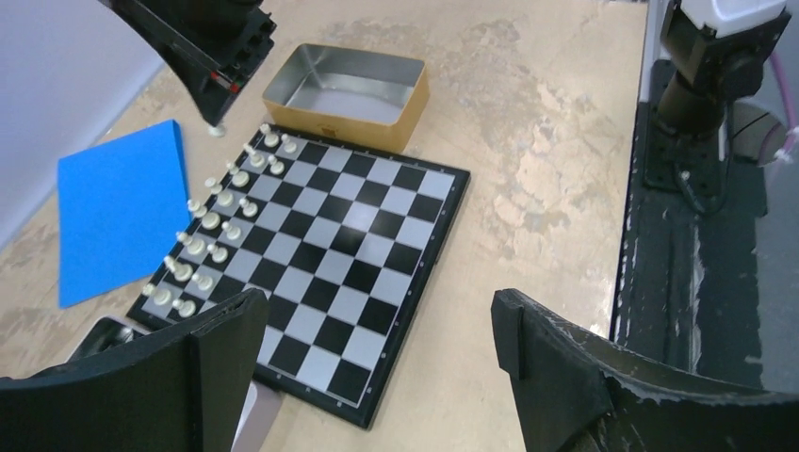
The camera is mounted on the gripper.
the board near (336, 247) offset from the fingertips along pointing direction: 0.192 meters.
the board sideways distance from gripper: 0.064 meters to the left.
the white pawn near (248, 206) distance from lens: 0.456 meters.
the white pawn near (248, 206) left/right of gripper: Left.
